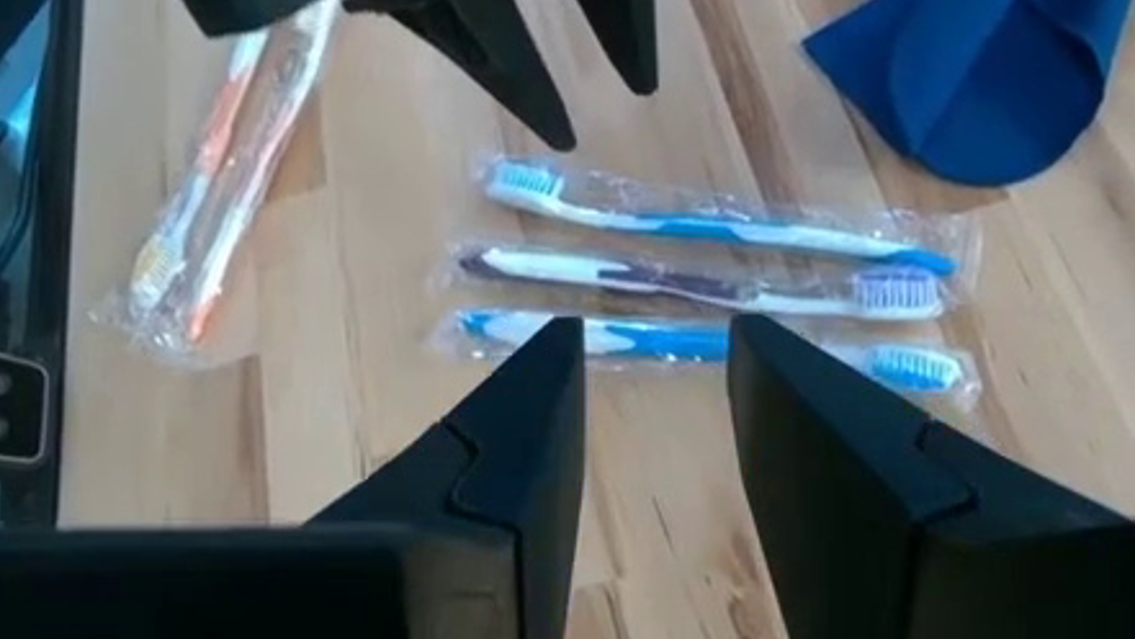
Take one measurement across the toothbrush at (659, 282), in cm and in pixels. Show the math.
True span ≈ 18.4 cm
Opposite edges: (466, 272), (941, 297)
Apparent span = √((941 - 466)² + (297 - 272)²) = 476 px
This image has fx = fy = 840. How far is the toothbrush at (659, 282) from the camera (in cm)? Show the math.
Depth = focal length · true span / apparent span = 840 · 18.4 / 476 = 32.5 cm
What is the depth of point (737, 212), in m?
0.335
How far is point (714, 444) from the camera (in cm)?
30.0
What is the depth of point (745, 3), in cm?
37.4
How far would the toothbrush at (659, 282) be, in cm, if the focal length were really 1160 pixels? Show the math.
Depth = focal length · true span / apparent span = 1160 · 18.4 / 476 = 44.8 cm
